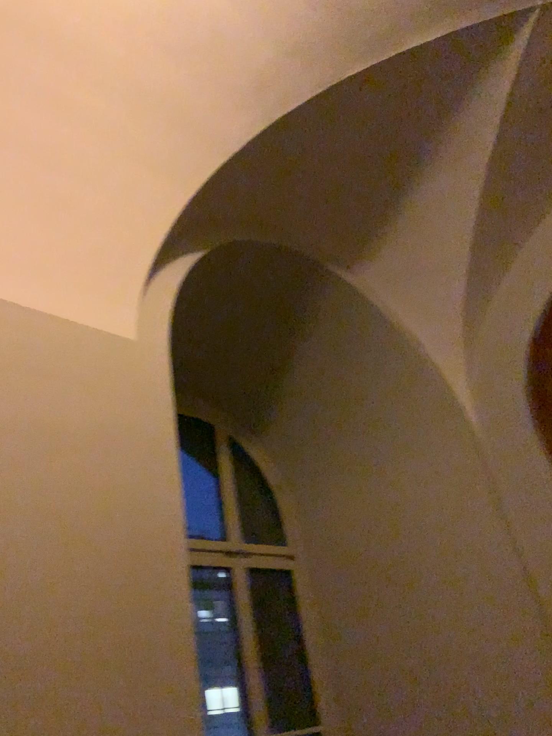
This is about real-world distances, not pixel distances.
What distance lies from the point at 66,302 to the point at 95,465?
0.63 m

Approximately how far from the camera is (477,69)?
3186mm

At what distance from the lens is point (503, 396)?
395 cm

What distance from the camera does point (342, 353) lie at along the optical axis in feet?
13.8

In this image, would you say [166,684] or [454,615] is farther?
[454,615]

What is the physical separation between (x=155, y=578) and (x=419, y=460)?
253 centimetres

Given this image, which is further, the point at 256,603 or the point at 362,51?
the point at 256,603

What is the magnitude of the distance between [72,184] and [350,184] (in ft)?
5.86

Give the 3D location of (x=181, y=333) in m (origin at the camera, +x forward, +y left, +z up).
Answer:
(3.86, 0.59, 0.17)

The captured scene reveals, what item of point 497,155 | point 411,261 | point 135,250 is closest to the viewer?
point 135,250

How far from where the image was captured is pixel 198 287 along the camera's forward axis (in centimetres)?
350

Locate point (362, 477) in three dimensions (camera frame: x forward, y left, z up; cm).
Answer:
(424, -61, -81)

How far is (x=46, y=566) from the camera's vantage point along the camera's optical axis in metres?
1.67

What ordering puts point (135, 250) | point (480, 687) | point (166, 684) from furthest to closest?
point (480, 687) → point (135, 250) → point (166, 684)

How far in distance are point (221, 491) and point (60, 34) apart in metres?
2.93

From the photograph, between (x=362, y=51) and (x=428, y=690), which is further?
(x=428, y=690)

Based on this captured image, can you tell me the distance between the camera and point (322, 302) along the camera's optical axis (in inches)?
158

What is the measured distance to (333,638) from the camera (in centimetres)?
397

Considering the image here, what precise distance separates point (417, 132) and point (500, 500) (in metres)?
2.21

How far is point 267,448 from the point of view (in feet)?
15.1

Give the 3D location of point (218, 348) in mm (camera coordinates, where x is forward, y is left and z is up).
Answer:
(4129, 379, 85)

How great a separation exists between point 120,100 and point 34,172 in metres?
0.47

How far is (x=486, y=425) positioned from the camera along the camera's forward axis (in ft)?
12.9
